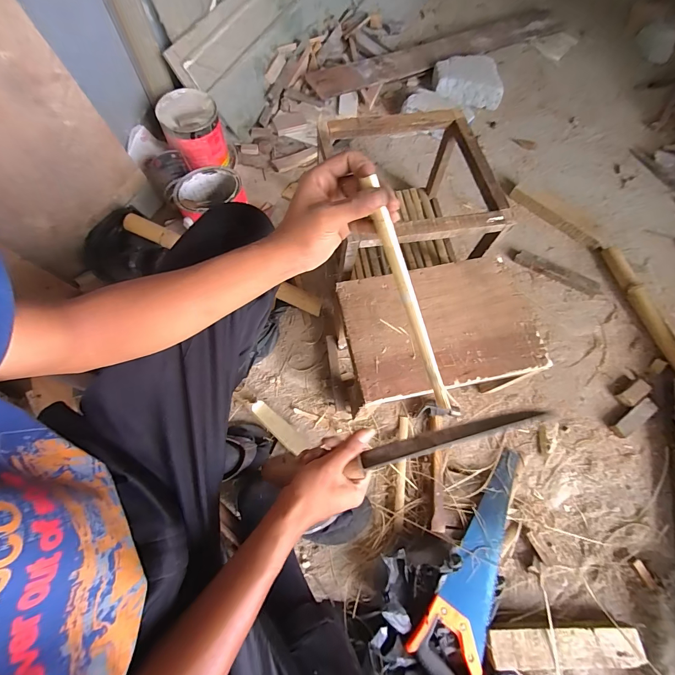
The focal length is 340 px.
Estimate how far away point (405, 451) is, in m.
0.408
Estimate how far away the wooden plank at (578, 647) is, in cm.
60.2
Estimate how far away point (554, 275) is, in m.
0.862
